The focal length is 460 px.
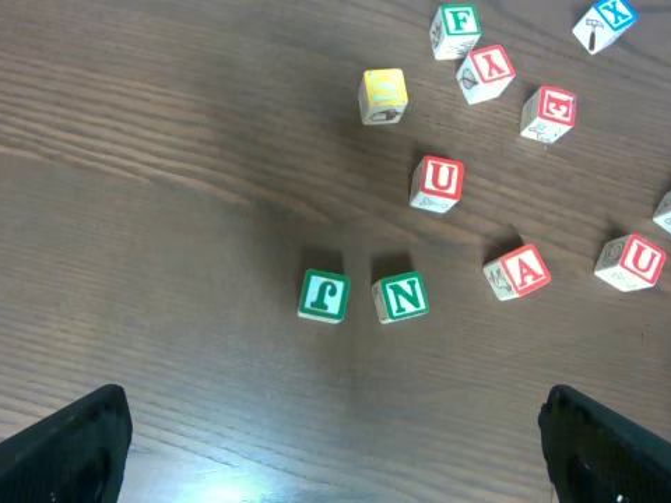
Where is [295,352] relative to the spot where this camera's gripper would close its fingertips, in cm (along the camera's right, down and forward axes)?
(-2.6, 3.8, 22.8)

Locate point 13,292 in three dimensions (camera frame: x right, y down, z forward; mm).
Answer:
(-225, 29, 312)

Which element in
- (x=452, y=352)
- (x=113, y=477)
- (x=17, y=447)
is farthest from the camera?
(x=452, y=352)

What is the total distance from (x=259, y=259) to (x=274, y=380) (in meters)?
0.088

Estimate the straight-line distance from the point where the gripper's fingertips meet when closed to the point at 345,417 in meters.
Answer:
0.236

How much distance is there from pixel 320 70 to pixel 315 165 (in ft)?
0.283

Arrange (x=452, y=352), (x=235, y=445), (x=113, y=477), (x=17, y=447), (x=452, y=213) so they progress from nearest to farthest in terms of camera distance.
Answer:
(x=17, y=447), (x=113, y=477), (x=235, y=445), (x=452, y=352), (x=452, y=213)

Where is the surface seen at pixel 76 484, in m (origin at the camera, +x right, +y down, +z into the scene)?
(-0.047, 0.042, 0.081)

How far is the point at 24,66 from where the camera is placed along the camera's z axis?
35.3 centimetres

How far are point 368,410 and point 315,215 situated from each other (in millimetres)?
147

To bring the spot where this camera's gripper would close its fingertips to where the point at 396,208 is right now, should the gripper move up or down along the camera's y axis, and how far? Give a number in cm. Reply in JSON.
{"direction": "up", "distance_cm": 6.7}

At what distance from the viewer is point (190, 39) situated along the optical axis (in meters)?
0.374

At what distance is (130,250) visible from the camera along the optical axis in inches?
12.91

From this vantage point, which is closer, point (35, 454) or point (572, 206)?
point (35, 454)

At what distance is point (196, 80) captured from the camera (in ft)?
1.200

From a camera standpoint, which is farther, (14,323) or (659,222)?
(659,222)

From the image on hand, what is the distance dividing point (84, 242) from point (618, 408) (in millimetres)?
412

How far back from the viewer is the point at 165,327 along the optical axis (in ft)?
1.043

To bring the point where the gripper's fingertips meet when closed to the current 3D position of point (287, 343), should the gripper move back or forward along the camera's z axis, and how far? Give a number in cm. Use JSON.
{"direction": "forward", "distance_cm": 22.9}

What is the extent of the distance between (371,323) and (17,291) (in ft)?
0.822

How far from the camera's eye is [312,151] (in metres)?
0.361

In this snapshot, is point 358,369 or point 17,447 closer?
point 17,447

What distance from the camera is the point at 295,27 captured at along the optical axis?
387 mm

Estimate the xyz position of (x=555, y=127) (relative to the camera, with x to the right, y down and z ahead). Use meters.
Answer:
(0.175, -0.098, 0.361)

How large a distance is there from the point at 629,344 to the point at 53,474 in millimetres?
392

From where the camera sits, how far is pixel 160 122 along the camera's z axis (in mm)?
354

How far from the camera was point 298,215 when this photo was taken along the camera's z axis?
1.140ft
